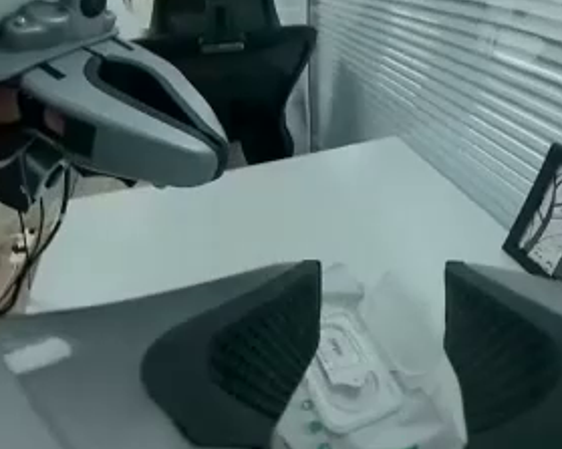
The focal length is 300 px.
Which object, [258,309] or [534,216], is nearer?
[258,309]

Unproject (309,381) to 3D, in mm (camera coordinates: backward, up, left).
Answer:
(-262, -130, -17)

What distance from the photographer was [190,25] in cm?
66.0

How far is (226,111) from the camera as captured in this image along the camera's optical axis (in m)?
0.931

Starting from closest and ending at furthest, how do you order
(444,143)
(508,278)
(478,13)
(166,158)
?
(508,278) → (166,158) → (478,13) → (444,143)

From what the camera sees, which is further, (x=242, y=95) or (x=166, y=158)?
(x=242, y=95)

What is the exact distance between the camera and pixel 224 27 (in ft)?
2.048

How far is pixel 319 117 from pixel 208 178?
1.061 m

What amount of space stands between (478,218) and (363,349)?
27.1 centimetres

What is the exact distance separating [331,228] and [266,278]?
0.345 m

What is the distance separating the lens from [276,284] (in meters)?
0.093

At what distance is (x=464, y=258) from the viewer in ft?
1.159

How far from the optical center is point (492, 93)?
333mm

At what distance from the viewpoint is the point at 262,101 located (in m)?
0.958

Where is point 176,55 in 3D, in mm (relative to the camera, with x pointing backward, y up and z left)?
(-666, 374, 271)

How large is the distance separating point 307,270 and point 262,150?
1066mm

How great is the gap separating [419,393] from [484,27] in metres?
0.455

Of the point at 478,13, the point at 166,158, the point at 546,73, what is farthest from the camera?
the point at 478,13

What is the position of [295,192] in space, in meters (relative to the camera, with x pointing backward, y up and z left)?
(-0.496, 0.050, -0.021)

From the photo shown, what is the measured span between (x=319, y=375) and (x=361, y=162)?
380 millimetres

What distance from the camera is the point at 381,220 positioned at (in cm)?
42.7

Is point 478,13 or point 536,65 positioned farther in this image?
point 478,13

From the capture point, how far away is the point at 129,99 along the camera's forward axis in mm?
145
